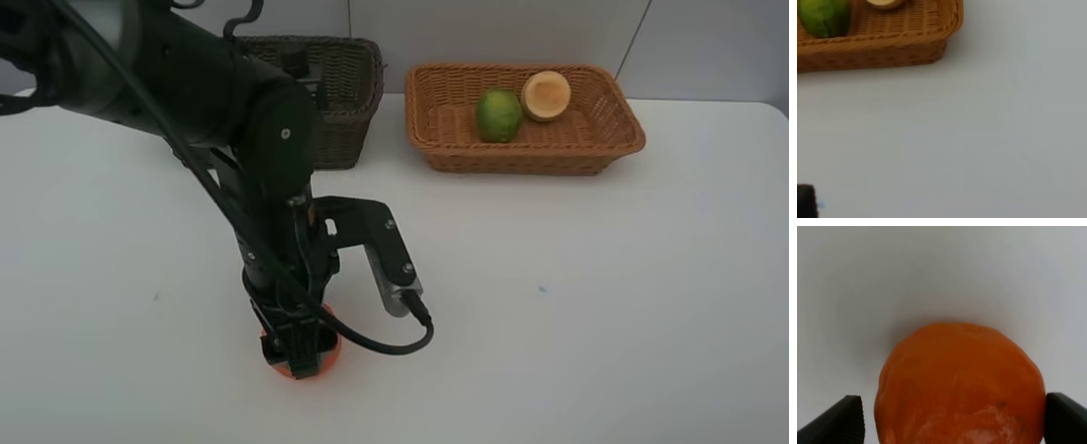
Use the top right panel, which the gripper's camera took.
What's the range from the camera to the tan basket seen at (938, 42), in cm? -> Around 49.5 cm
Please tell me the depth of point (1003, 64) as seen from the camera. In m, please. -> Around 0.537 m
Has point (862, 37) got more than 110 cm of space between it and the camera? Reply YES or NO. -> NO
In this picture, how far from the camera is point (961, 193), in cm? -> Around 42.7 cm
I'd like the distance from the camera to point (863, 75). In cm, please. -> Around 54.5 cm
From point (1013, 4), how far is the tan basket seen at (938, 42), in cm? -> Around 17.1 cm
